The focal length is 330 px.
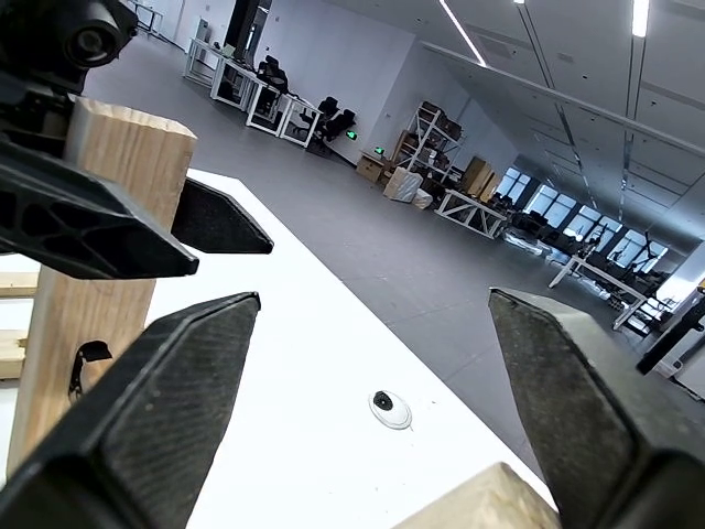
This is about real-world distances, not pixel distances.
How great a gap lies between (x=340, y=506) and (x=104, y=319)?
0.227 m

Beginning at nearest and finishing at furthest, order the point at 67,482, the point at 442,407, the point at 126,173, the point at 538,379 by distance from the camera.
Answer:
the point at 67,482, the point at 538,379, the point at 126,173, the point at 442,407

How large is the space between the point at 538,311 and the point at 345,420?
1.011 feet

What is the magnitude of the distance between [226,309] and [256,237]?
0.268ft

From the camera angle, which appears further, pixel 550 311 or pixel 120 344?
pixel 120 344

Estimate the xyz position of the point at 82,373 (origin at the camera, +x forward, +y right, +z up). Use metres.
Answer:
(0.153, -0.128, -0.042)

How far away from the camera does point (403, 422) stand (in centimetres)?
37.6

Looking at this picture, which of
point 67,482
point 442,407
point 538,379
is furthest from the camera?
point 442,407

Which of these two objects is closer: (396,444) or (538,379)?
(538,379)

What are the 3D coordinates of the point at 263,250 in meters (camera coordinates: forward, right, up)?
(0.160, -0.046, 0.014)

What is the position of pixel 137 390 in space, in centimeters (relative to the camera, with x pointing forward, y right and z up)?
(5.5, -3.7, -1.8)

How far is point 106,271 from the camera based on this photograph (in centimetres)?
9.9

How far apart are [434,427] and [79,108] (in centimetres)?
40.3

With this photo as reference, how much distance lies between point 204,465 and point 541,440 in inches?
2.86

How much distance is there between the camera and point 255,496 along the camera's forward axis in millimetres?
250

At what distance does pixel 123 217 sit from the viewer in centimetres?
9.5

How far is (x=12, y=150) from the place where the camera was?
94 mm

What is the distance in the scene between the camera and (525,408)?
0.257 ft

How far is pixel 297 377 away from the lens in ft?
1.206

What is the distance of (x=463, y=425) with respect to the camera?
41.2cm

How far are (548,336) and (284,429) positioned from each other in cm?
29.1

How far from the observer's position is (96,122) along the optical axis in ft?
0.389

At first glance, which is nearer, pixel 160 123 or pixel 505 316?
pixel 505 316
